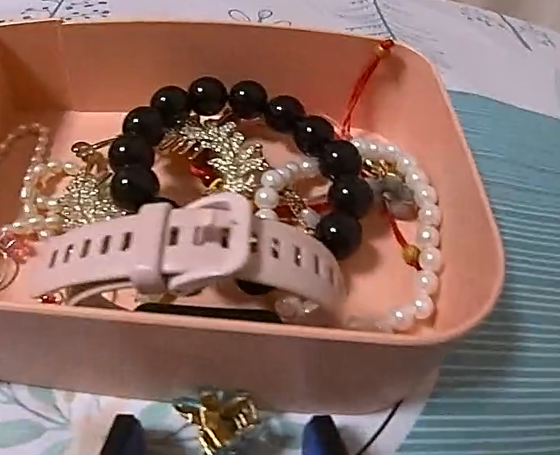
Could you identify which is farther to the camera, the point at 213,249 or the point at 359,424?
the point at 359,424

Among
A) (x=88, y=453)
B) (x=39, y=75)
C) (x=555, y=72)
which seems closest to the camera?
(x=88, y=453)

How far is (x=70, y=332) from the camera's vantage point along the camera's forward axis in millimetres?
95

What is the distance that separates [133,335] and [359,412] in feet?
0.229

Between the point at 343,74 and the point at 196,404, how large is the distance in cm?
13.5

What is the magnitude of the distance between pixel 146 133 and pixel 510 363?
14.4cm

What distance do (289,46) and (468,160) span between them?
83 mm

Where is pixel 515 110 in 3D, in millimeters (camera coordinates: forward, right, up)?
(248, 132, 69)

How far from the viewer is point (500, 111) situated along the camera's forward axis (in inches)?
9.63

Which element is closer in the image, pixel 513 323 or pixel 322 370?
pixel 322 370

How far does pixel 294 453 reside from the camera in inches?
4.78

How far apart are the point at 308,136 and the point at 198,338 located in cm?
9.9

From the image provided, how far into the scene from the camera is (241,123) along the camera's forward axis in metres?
0.197

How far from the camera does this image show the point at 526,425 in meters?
0.133

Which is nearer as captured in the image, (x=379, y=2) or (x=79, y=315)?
(x=79, y=315)

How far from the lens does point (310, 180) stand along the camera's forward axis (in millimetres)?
177

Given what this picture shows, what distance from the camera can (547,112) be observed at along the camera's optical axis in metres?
0.255

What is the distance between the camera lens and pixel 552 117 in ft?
0.830

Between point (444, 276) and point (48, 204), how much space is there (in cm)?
13.4

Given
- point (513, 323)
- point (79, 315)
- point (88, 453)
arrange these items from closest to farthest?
point (79, 315)
point (88, 453)
point (513, 323)

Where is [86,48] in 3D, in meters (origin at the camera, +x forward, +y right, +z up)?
(0.178, -0.075, 0.075)

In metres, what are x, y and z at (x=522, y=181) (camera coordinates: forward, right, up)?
(0.208, 0.113, 0.024)

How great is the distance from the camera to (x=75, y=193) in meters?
0.160
